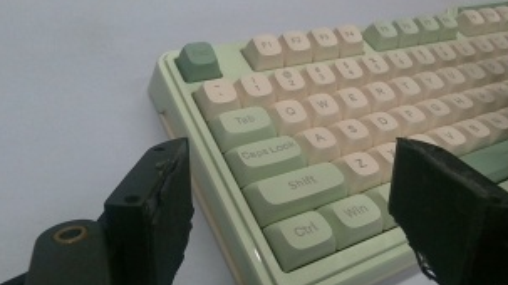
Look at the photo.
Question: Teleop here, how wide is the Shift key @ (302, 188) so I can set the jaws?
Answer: The real-world width of the Shift key @ (302, 188) is close to 1.6 cm.

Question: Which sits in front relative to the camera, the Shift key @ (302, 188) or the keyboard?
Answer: Of the Shift key @ (302, 188) and the keyboard, the shallower in depth is the Shift key.

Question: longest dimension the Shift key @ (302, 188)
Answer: Tip to tip, the Shift key @ (302, 188) measures about 4.0 cm.

